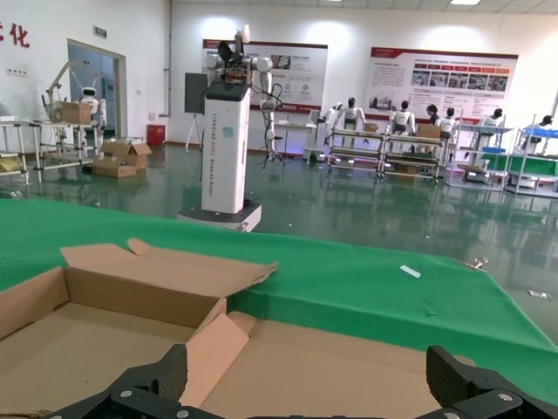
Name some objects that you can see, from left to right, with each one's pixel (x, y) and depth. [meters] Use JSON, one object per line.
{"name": "metal shelf rack", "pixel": [18, 125], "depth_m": 4.040}
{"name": "brown cardboard box", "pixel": [68, 333], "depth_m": 0.413}
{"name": "brown cardboard box", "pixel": [71, 113], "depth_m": 4.653}
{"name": "open cardboard box", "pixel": [74, 330], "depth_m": 0.419}
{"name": "brown cardboard box", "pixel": [113, 166], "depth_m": 4.700}
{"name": "red box", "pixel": [156, 133], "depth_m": 6.703}
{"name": "white humanoid robot", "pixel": [233, 77], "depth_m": 2.500}
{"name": "wall poster board", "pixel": [299, 69], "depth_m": 6.301}
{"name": "white humanoid robot", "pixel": [330, 118], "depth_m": 6.122}
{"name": "white humanoid robot", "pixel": [353, 114], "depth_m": 6.080}
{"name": "brown cardboard box", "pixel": [368, 127], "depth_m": 6.089}
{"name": "white humanoid robot", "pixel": [402, 121], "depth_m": 6.065}
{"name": "brown cardboard box", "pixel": [431, 131], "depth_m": 6.004}
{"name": "white humanoid robot", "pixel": [448, 123], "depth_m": 5.936}
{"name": "wall poster board", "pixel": [476, 85], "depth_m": 5.986}
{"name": "white humanoid robot", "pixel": [481, 140], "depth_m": 5.882}
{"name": "metal shelf rack", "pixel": [494, 180], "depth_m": 5.819}

